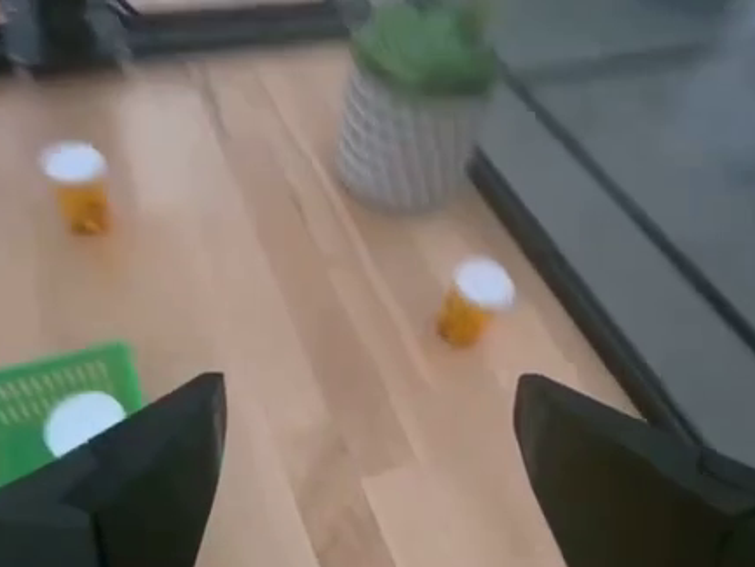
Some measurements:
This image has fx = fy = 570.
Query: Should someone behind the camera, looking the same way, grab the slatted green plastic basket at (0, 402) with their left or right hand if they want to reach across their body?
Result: Right.
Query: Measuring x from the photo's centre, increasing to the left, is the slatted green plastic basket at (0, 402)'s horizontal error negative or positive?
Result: Positive.
